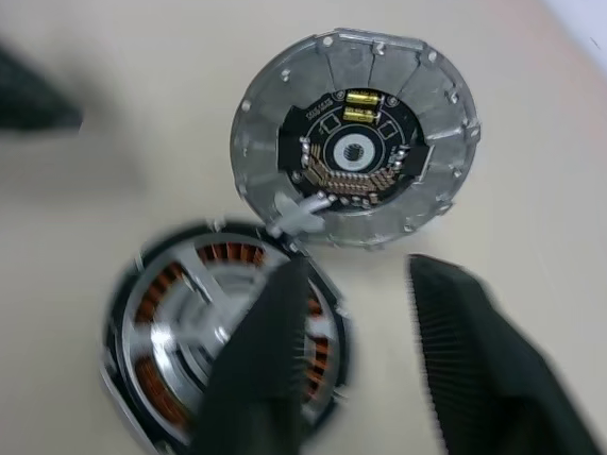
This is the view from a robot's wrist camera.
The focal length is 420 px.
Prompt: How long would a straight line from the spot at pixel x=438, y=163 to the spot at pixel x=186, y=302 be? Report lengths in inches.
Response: Approximately 4.2 inches.

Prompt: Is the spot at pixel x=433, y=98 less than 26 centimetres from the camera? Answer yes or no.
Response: Yes.

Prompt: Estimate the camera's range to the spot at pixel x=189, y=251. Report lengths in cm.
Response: Approximately 16.0 centimetres.

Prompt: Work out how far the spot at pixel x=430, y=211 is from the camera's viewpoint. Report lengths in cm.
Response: Approximately 16.6 centimetres.

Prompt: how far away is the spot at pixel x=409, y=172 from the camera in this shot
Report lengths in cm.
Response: Approximately 16.0 centimetres.

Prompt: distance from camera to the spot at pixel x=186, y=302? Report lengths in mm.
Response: Approximately 155 millimetres.

